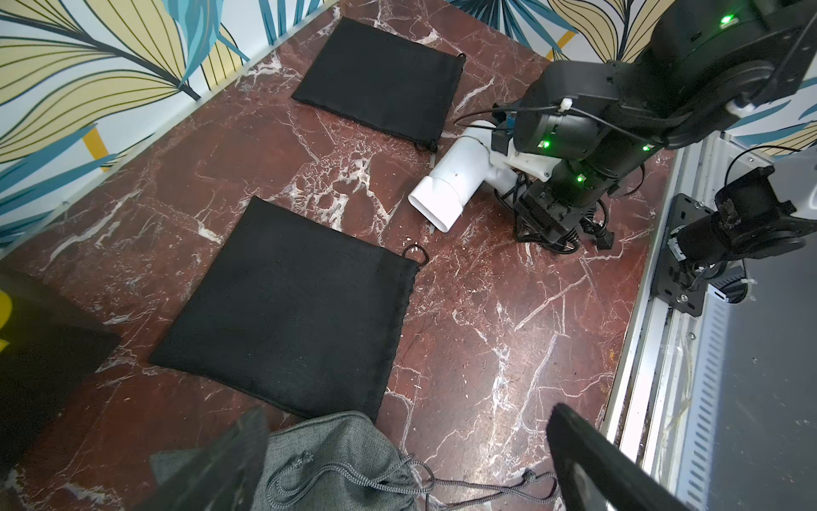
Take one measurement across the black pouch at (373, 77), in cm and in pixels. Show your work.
Actual size ≈ 24.5 cm
Edges: (315, 58), (450, 103)
Apparent size = √((450 - 315)² + (103 - 58)²) = 142 px
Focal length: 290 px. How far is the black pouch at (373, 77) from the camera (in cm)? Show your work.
Distance from the camera = focal length × actual size / apparent size = 290 × 24.5 / 142 = 50.0 cm
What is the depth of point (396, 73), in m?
0.506
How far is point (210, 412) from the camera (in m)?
0.310
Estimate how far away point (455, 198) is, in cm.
37.9
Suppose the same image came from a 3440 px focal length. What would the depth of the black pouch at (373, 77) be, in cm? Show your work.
Distance from the camera = focal length × actual size / apparent size = 3440 × 24.5 / 142 = 593.5 cm
